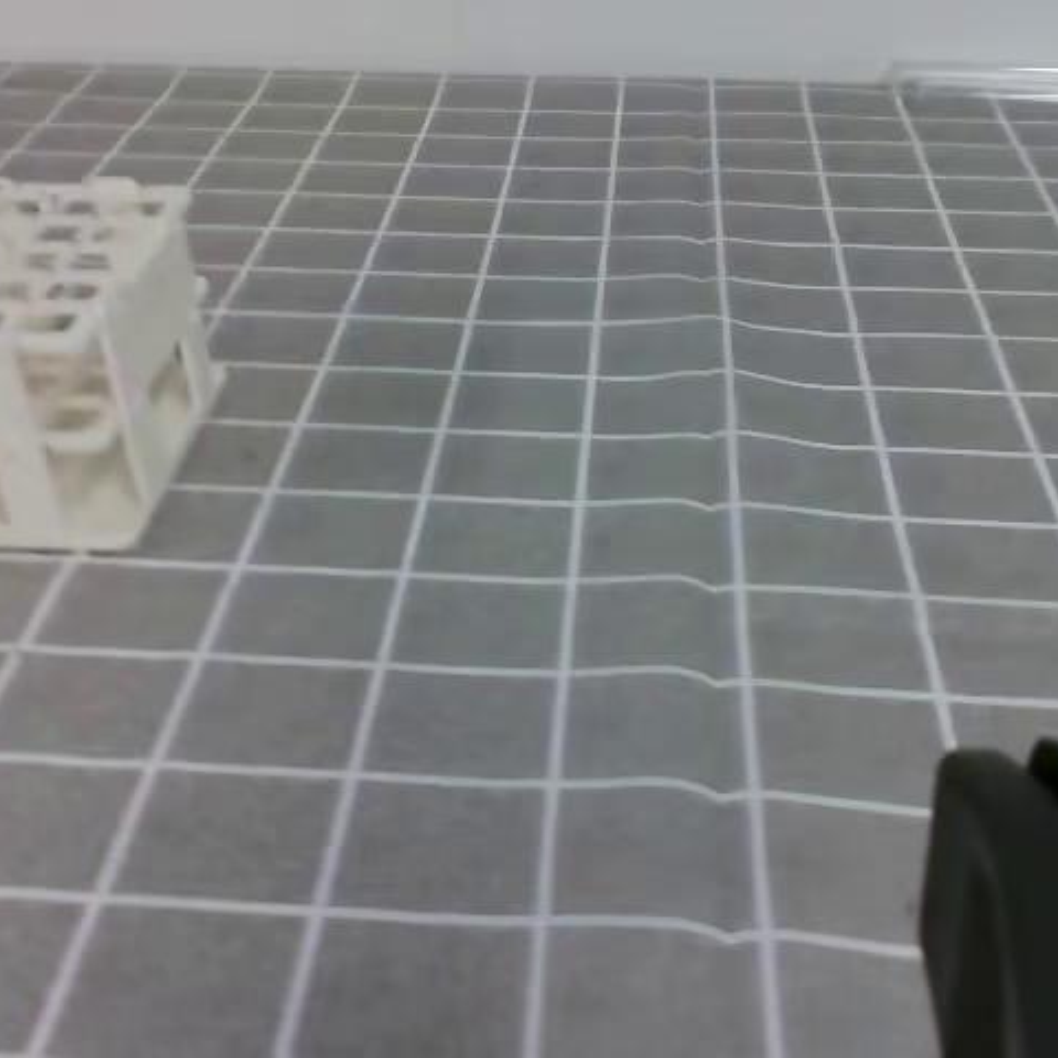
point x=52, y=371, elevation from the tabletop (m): 0.055
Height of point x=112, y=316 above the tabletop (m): 0.064
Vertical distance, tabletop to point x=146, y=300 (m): 0.057
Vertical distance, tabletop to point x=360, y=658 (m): 0.000
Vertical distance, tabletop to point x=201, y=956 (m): 0.000
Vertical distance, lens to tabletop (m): 0.227
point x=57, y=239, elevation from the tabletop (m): 0.061
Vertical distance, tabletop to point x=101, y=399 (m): 0.042
